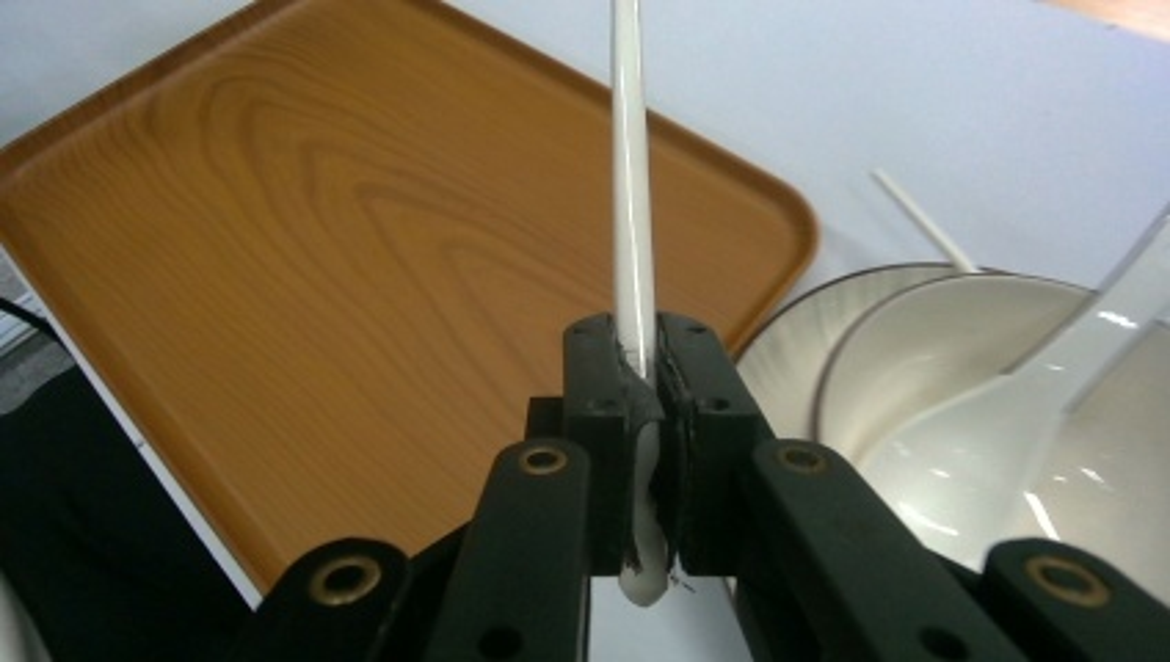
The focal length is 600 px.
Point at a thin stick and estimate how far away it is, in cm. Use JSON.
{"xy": [928, 227], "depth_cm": 27.6}
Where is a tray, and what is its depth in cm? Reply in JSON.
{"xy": [307, 216], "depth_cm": 30.0}
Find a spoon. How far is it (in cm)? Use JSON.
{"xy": [953, 467], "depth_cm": 18.5}
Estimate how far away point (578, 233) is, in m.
0.282
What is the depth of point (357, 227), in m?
0.293
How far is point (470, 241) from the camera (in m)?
0.284
